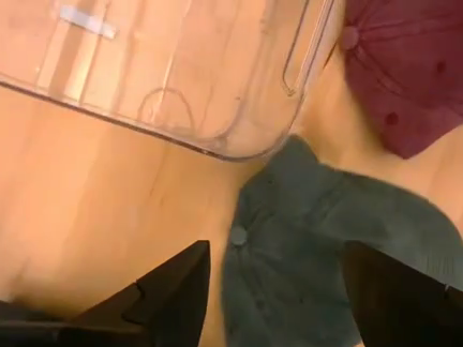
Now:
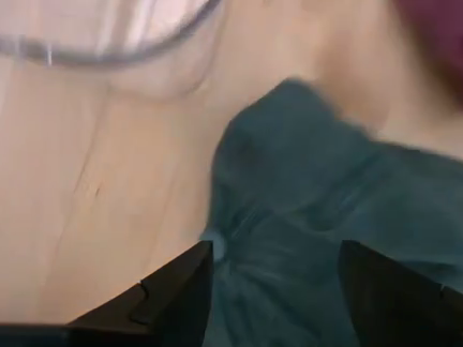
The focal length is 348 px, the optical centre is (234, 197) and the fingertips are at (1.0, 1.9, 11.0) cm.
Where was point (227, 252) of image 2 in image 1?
[247, 239]
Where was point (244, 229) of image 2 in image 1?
[256, 225]
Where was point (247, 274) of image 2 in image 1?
[257, 253]
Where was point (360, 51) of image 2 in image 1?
[328, 116]
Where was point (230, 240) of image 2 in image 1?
[249, 232]
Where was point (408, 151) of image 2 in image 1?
[355, 177]
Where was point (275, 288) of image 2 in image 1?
[276, 265]
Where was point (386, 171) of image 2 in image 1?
[345, 191]
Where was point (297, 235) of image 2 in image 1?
[290, 228]
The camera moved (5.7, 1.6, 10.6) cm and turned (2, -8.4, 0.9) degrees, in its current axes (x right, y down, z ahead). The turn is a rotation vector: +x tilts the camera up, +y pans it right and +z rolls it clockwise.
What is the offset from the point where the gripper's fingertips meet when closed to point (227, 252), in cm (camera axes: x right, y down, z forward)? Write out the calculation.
In image 1: (247, 239)
Lens distortion: small
Corrected for the turn = (247, 239) rotated by (-2, 8.4, -0.9) degrees = (300, 252)
Disparity in x = 300 - 227 = 73 px
Pixels from centre = 300 - 234 = 66 px
Depth = (focal length × move right - pixels from centre × move ahead) / disparity = (348 × 5.7 - 66 × 10.6) / 73 = (1983.6 - 699.6) / 73 = 1284 / 73 = 17.6 cm
Right of the camera = (x - centre x) × depth / focal length = (227 - 234) × 17.6 / 348 = -0.4 cm
Down from the camera = (y - centre y) × depth / focal length = (252 - 197) × 17.6 / 348 = 2.8 cm
From the fingertips = (right, down, depth) - fingertips = (-0.4, 2.8, 17.6) - (1.0, 1.9, 11.0) = (-1.4, 0.9, 6.6) cm
If I closed now, would that point be between the fingertips? no
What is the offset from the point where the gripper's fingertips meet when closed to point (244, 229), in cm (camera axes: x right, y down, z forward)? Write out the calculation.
In image 1: (256, 225)
Lens distortion: small
Corrected for the turn = (256, 225) rotated by (-2, 8.4, -0.9) degrees = (309, 237)
Disparity in x = 309 - 244 = 65 px
Pixels from centre = 309 - 234 = 75 px
Depth = (focal length × move right - pixels from centre × move ahead) / disparity = (348 × 5.7 - 75 × 10.6) / 65 = (1983.6 - 795) / 65 = 1188.6 / 65 = 18.3 cm
Right of the camera = (x - centre x) × depth / focal length = (244 - 234) × 18.3 / 348 = 0.5 cm
Down from the camera = (y - centre y) × depth / focal length = (229 - 197) × 18.3 / 348 = 1.7 cm
From the fingertips = (right, down, depth) - fingertips = (0.5, 1.7, 18.3) - (1.0, 1.9, 11.0) = (-0.5, -0.2, 7.3) cm
If I closed now, would that point be between the fingertips? no
